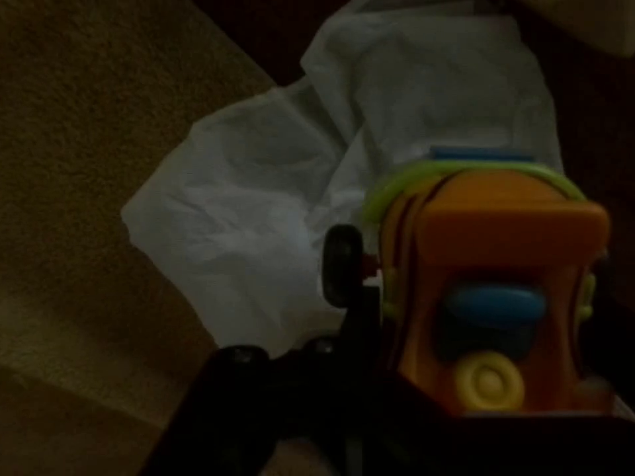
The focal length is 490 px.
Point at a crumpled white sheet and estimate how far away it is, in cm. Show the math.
Position in the image: (237, 224)
Endpoints: (173, 283), (522, 41)
Span in pixels = sqrt((522 - 173)**2 + (283 - 41)**2) = 425 px
True span ~ 17.2 cm
Distance from the camera = focal length * true span / span in pixels = 490 * 17.2 / 425 = 19.8 cm
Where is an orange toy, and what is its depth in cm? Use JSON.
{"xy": [508, 235], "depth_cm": 12.3}
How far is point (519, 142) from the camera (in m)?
0.20
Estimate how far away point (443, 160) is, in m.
0.14
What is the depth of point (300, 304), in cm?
20.4
